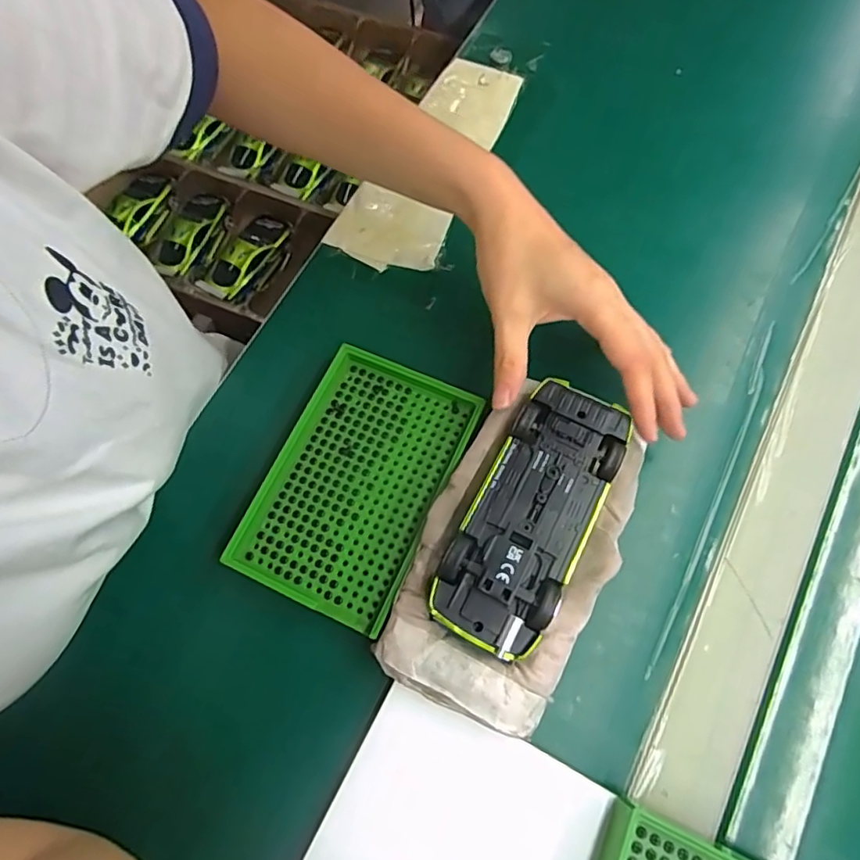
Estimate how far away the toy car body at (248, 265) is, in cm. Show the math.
Edges: (283, 222), (217, 298)
Physical size ~ 11.6 cm
Size in the image = sqrt((283 - 217)**2 + (298 - 222)**2) = 101 px
Focal length ~ 570 px
Distance from the camera = focal length * physical size / size in the image = 570 * 11.6 / 101 = 65.5 cm
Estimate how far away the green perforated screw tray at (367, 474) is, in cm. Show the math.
Edges: (414, 370), (298, 603)
Physical size ~ 14.2 cm
Size in the image = sqrt((414 - 298)**2 + (603 - 370)**2) = 260 px
Distance from the camera = focal length * physical size / size in the image = 570 * 14.2 / 260 = 31.1 cm
